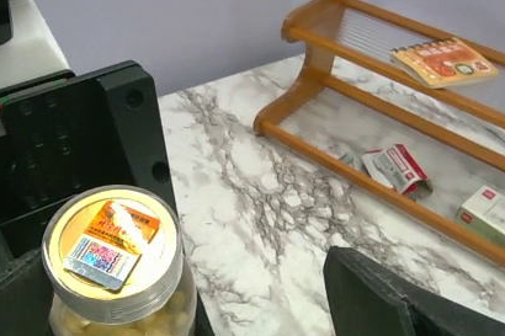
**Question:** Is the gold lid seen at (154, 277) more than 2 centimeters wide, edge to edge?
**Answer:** yes

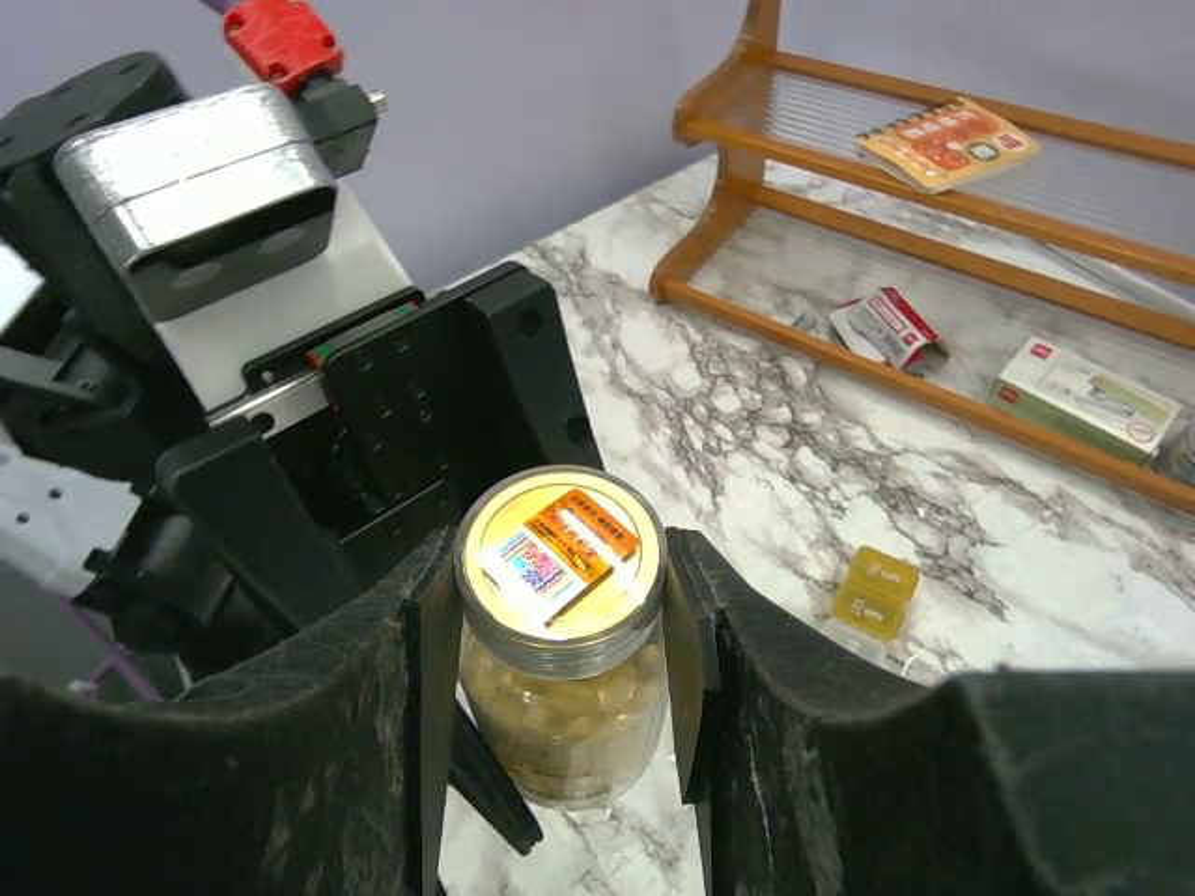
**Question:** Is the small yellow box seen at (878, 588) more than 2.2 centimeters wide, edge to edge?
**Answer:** yes

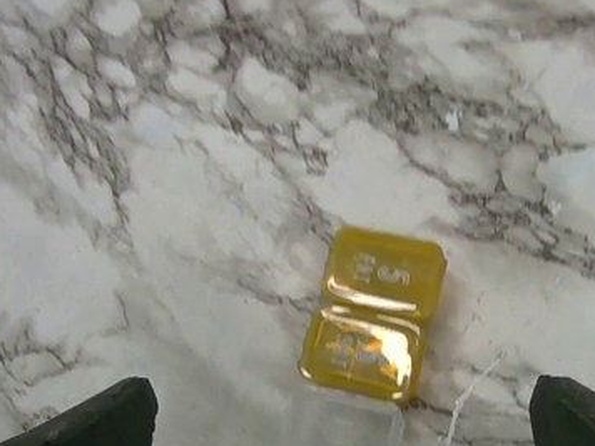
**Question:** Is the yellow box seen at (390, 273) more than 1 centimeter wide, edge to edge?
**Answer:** yes

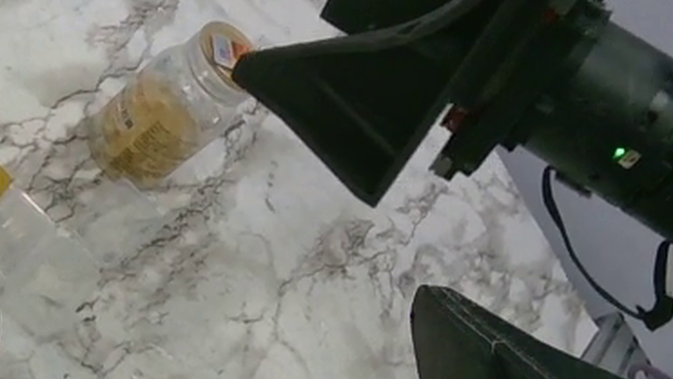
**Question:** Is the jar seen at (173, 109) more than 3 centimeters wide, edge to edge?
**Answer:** yes

